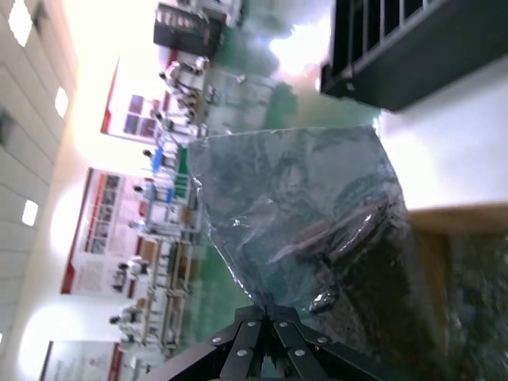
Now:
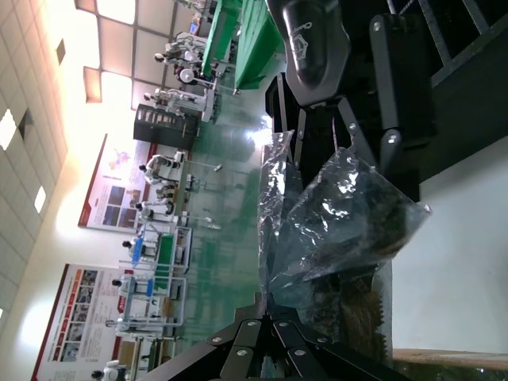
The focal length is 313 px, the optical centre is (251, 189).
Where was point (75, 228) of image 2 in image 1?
[97, 134]
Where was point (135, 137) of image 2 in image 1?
[155, 41]
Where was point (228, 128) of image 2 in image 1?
[255, 36]
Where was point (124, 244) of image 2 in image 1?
[144, 152]
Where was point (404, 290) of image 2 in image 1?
[469, 173]
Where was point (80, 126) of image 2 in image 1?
[97, 25]
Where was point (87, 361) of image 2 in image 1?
[114, 255]
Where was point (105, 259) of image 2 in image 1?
[126, 166]
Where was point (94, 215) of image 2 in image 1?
[114, 122]
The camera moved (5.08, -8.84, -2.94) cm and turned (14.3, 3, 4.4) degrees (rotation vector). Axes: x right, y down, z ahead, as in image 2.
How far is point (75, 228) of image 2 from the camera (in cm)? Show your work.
Same point in image 1: (97, 134)
Lens distortion: small
Corrected for the turn = (97, 134) rotated by (-14.3, -3, -4.4) degrees = (77, 225)
Disparity in y = 225 - 228 = -3 px, too small to triangulate
Depth ≈ 697.9 cm
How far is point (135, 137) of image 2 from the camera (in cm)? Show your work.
Same point in image 1: (155, 41)
Lens distortion: small
Corrected for the turn = (155, 41) rotated by (-14.3, -3, -4.4) degrees = (137, 134)
Disparity in y = 134 - 137 = -3 px, too small to triangulate
Depth ≈ 775.7 cm
